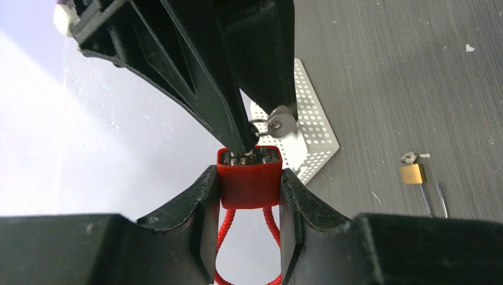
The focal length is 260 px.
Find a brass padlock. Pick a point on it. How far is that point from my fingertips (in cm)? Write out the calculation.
Where the fingertips would meet: pixel (247, 174), depth: about 14.9 cm
Brass padlock: pixel (411, 170), depth: about 34.5 cm
Forward = object depth - fingertip depth = 34.5 - 14.9 = 19.6 cm
Right of the fingertips: about 22.0 cm
Down from the fingertips: about 1.8 cm
Total distance = sqrt(forward^2 + right^2 + down^2) = sqrt(19.6^2 + 22.0^2 + 1.8^2) = 29.5 cm
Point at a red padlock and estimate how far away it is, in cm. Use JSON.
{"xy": [248, 172], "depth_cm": 12.6}
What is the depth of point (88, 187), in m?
0.615
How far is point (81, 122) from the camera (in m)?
0.642
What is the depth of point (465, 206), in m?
0.292
